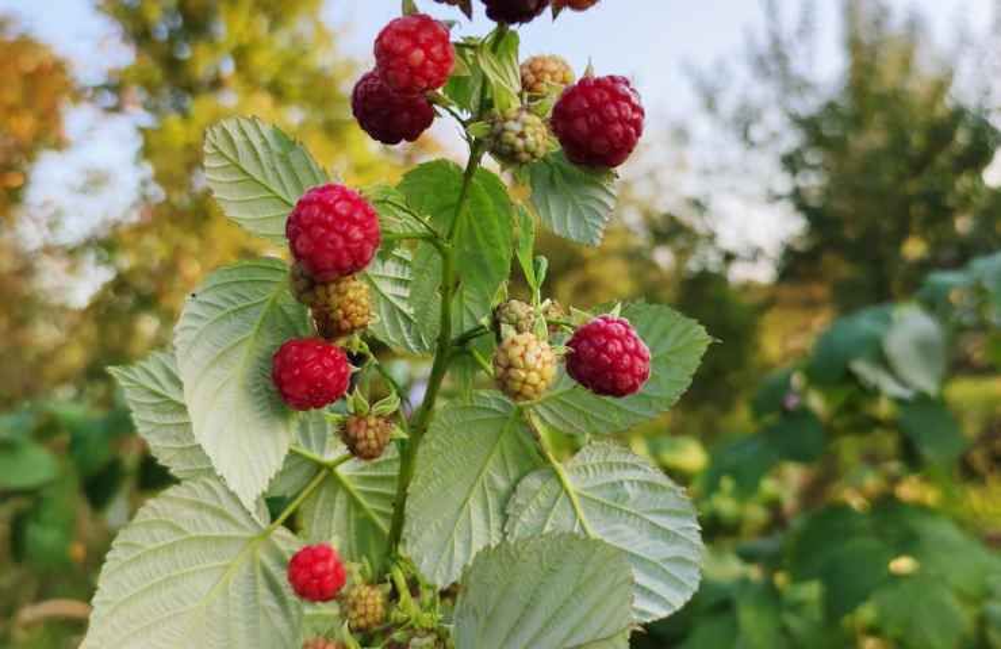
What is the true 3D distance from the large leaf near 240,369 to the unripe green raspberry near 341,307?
~0.029m
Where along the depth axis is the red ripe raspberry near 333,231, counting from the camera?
~0.309m
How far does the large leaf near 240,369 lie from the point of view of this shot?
~0.333m
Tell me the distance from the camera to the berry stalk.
~0.343m
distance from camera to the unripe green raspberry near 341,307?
~0.324m
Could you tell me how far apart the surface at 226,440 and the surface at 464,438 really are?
~0.058m
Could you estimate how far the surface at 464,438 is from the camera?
~0.353m
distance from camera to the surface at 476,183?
~0.339m
